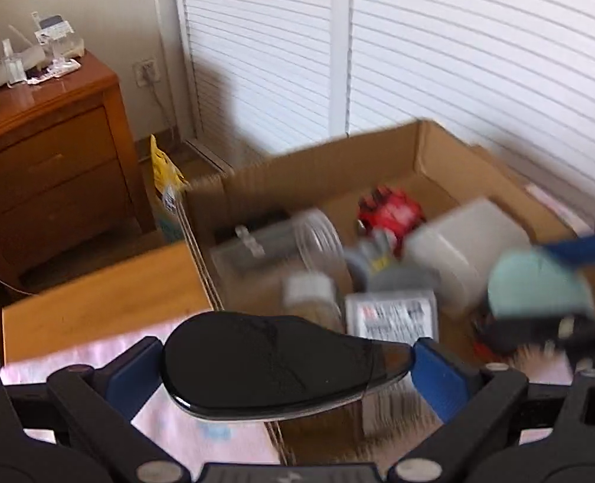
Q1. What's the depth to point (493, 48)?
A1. 0.507 metres

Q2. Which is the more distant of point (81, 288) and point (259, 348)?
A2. point (81, 288)

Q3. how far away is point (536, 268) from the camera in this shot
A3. 0.190 metres

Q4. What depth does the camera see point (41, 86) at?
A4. 0.880 metres

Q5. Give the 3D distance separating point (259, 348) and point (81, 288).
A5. 0.283 metres

